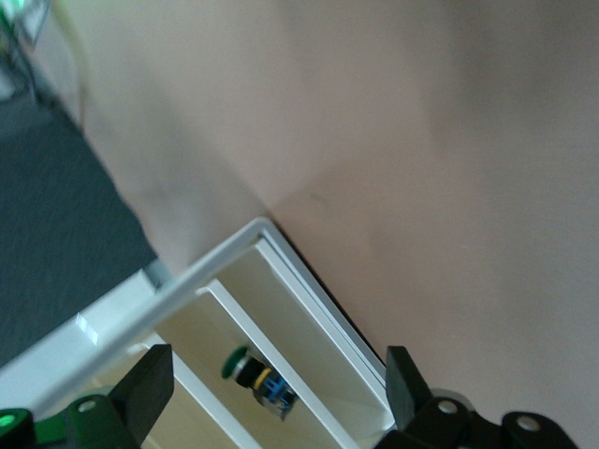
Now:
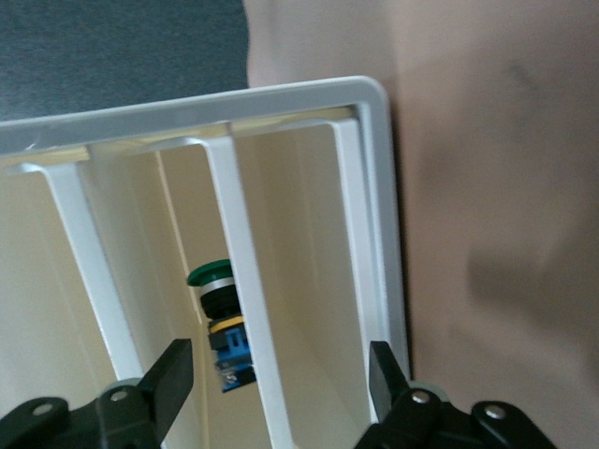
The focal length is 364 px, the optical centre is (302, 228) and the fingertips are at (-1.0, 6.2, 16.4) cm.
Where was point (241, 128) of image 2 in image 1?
[218, 270]
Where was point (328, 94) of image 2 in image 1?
[247, 234]
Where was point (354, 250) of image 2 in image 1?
[301, 300]
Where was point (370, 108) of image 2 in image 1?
[266, 229]
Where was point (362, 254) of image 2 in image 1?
[309, 302]
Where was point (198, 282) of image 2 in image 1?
[229, 373]
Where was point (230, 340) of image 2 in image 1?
[268, 385]
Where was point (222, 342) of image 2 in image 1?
[265, 389]
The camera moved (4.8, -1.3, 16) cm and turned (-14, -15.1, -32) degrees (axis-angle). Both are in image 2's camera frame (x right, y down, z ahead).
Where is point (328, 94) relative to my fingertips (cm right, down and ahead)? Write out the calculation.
Match in image 1: (247, 234)
Lens distortion: small
Without the rotation = (247, 234) rotated by (14, 15.1, 32) degrees = (369, 143)
Parallax in y = 143 - 94 = 49 px
Pixels from centre = 143 - 228 = -85 px
Depth = (focal length · move down - pixels from centre · move ahead) / parallax = (364 · (-1.3) - (-85) · 16) / 49 = (-473.2 - (-1360)) / 49 = 886.8 / 49 = 18.1 cm
Right of the camera = (x - centre x) · depth / focal length = (328 - 302) · 18.1 / 364 = 1.3 cm
Down from the camera = (y - centre y) · depth / focal length = (94 - 228) · 18.1 / 364 = -6.7 cm
From the fingertips = (right, down, depth) - fingertips = (1.3, -6.7, 18.1) - (-1.0, 6.2, 16.4) = (2.3, -12.9, 1.7) cm
If I closed now, would that point be between the fingertips? no
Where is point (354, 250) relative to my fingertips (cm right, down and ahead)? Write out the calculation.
Match in image 1: (301, 300)
Lens distortion: small
Without the rotation = (301, 300) rotated by (14, 15.1, 32) degrees = (379, 230)
Parallax in x = 379 - 354 = 25 px
Pixels from centre = 379 - 302 = 77 px
Depth = (focal length · move right - pixels from centre · move ahead) / parallax = (364 · 4.8 - 77 · 16) / 25 = (1747.2 - 1232) / 25 = 515.2 / 25 = 20.6 cm
Right of the camera = (x - centre x) · depth / focal length = (354 - 302) · 20.6 / 364 = 2.9 cm
Down from the camera = (y - centre y) · depth / focal length = (250 - 228) · 20.6 / 364 = 1.2 cm
From the fingertips = (right, down, depth) - fingertips = (2.9, 1.2, 20.6) - (-1.0, 6.2, 16.4) = (3.9, -5.0, 4.2) cm
If I closed now, would that point be between the fingertips? no
